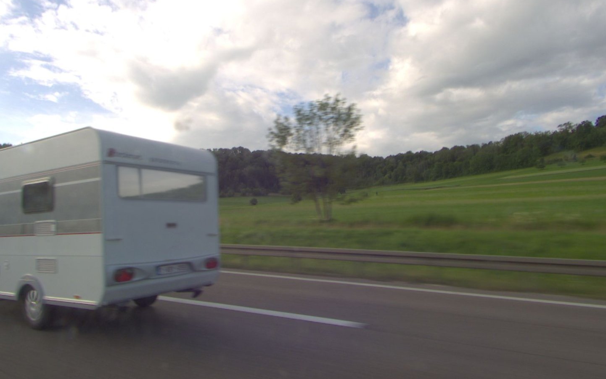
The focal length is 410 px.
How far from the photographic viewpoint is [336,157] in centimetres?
3026

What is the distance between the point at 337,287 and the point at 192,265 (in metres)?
5.52

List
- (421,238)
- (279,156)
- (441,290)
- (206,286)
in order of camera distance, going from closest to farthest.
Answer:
(206,286) < (441,290) < (421,238) < (279,156)

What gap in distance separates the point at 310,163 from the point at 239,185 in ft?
87.2

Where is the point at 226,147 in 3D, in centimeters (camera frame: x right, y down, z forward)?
(-95, -51, 513)

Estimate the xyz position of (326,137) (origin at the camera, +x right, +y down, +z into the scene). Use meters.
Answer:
(1.76, -3.85, 32.52)

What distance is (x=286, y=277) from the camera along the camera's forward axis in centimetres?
1092

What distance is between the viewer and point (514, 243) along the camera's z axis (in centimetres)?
1541

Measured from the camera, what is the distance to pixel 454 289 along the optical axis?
30.6 ft

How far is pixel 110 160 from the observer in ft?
15.1

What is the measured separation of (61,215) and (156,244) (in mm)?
1764

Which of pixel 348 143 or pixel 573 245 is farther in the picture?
pixel 348 143

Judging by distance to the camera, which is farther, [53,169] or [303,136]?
[303,136]

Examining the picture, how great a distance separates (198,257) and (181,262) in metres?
0.25

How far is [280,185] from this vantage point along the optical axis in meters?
29.5

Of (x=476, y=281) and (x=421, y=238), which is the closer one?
(x=476, y=281)

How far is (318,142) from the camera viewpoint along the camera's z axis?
3111 centimetres

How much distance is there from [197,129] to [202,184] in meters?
0.60

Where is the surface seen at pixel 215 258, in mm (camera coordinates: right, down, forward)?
(-1024, 775, 4742)

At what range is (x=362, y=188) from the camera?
104ft

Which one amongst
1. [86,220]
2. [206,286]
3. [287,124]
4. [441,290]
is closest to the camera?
[206,286]

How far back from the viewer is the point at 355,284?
997 cm

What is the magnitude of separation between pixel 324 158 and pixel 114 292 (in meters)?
26.0
